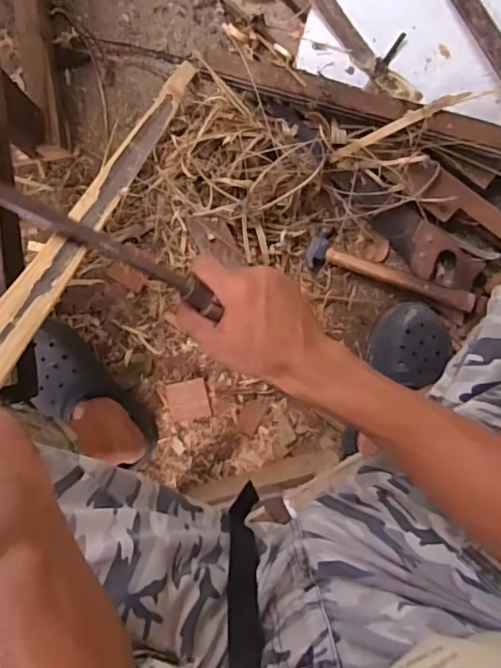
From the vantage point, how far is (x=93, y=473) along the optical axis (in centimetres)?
49.6

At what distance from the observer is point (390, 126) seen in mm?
748

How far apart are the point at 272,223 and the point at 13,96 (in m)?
0.42

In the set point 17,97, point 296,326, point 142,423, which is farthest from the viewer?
point 142,423

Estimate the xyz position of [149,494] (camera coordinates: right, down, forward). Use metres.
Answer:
(-0.101, 0.153, 0.543)

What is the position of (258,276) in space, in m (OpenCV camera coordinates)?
(0.005, -0.046, 0.404)

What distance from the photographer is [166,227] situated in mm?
854

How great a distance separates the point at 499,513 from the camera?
40.3cm

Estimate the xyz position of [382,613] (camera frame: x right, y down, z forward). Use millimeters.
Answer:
(99, 211, 464)

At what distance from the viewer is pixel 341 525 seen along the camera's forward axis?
0.52 metres

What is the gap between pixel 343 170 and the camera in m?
0.80

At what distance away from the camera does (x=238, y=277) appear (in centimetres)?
40.2

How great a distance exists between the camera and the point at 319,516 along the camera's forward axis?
1.731 feet

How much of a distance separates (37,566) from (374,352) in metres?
0.67

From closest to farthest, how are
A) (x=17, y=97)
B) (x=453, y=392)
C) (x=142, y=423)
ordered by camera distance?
(x=453, y=392), (x=17, y=97), (x=142, y=423)

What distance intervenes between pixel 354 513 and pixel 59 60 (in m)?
0.78

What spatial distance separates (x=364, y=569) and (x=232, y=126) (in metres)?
0.62

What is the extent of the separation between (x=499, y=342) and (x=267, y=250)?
0.41m

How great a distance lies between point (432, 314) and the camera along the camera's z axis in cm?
82.0

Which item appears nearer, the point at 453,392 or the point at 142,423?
the point at 453,392

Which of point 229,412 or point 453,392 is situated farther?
point 229,412

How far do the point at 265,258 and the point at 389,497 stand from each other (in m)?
0.42
